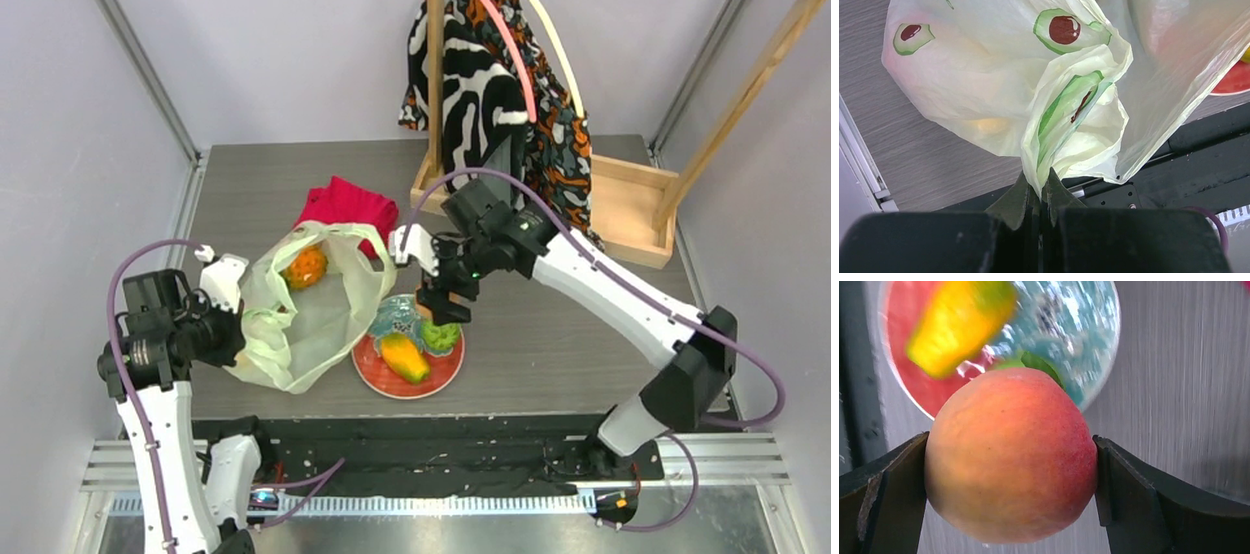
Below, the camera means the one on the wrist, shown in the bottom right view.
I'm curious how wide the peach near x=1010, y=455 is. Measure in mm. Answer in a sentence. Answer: To grasp the peach near x=1010, y=455, the gripper must open about 67 mm.
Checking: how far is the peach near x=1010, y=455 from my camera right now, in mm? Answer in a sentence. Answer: From where the picture was taken, the peach near x=1010, y=455 is about 108 mm away.
